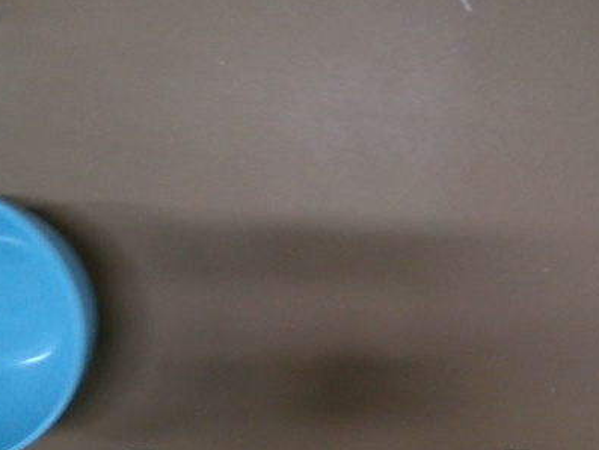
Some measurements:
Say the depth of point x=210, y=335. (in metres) That's 0.326 metres.
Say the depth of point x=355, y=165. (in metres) That's 0.311 metres.
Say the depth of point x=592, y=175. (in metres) That's 0.301 metres.
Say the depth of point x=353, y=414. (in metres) That's 0.324 metres.
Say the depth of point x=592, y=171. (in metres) That's 0.301 metres.
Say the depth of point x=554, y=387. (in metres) That's 0.313 metres.
